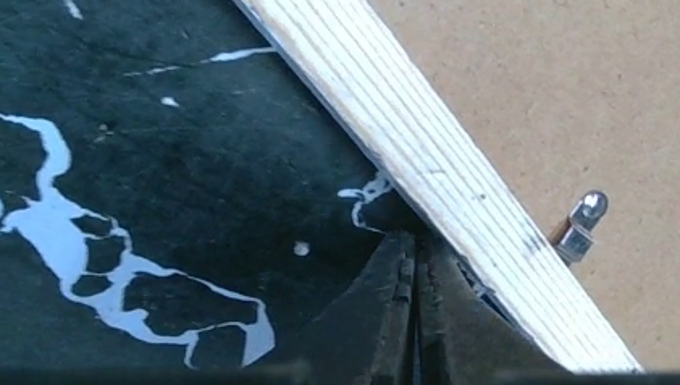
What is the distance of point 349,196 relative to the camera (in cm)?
14.3

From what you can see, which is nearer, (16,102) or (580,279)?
(16,102)

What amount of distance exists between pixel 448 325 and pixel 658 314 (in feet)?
0.32

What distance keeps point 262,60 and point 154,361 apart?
6.3 centimetres

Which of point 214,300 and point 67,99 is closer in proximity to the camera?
point 67,99

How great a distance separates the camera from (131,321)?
0.456 ft

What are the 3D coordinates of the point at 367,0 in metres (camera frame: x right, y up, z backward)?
(0.005, 0.034, -0.123)

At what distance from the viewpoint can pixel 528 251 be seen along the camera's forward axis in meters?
0.15

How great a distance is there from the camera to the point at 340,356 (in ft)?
0.28

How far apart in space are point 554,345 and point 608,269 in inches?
0.86

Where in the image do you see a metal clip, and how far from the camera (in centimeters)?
[580, 224], 15.1 centimeters

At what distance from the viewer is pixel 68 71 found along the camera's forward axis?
12.1cm

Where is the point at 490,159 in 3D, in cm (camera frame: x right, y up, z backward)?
(3.1, 0.7, -14.0)

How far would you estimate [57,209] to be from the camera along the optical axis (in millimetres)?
128

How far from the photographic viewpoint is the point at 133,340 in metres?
0.14

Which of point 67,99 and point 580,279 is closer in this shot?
point 67,99

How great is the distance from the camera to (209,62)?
0.414ft

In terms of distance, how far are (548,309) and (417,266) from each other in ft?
0.14
